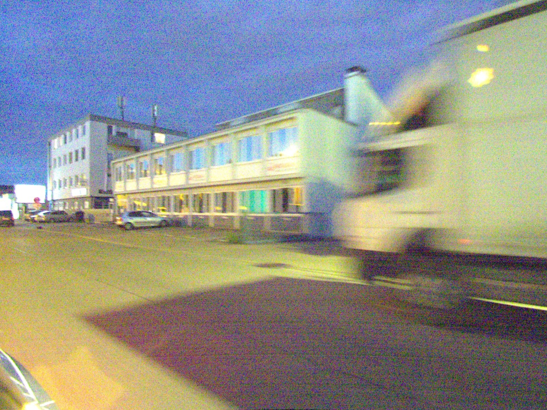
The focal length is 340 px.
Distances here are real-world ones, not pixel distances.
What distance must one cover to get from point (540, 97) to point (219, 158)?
23.6 meters

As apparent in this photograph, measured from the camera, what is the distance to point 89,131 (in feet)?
144

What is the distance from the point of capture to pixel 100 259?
1297cm

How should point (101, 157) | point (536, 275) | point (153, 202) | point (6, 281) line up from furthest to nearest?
point (101, 157)
point (153, 202)
point (6, 281)
point (536, 275)

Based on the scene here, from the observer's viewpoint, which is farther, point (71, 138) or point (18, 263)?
point (71, 138)

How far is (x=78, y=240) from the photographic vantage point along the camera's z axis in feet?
77.2

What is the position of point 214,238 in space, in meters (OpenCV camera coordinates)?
(-3.47, 1.93, 20.49)

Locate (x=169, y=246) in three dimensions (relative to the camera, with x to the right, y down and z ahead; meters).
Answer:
(-5.33, 2.05, 17.85)

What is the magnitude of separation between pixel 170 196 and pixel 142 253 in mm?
14642

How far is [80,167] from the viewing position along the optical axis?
45964mm

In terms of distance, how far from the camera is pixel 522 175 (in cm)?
369

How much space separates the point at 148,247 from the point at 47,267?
7.46m

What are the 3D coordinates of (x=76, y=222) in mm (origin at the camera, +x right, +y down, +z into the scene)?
(-23923, 2120, 42647)

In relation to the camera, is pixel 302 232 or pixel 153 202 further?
pixel 153 202

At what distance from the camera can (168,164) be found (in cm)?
2958

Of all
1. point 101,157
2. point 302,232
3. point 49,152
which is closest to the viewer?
point 302,232

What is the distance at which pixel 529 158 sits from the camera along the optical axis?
12.0 feet

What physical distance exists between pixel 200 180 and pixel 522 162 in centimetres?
2383

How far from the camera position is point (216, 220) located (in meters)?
24.9

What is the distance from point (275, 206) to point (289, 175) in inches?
115

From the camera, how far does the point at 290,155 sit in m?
19.6

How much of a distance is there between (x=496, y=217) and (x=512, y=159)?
2498 mm
